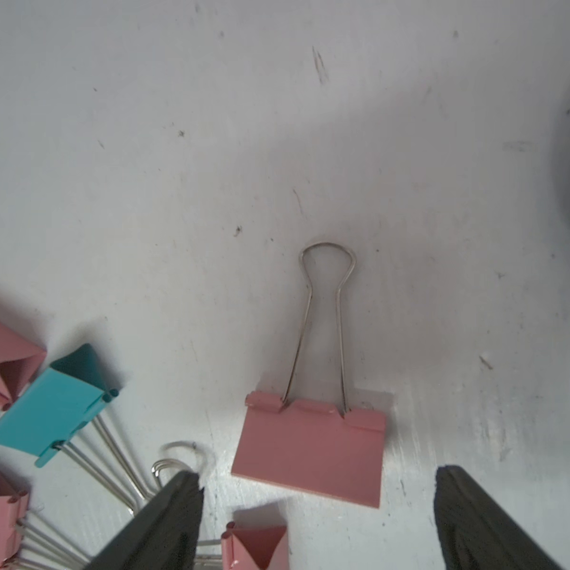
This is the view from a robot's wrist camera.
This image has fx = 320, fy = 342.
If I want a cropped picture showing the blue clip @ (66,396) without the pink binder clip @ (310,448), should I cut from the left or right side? right
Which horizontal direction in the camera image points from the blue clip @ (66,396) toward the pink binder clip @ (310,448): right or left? right
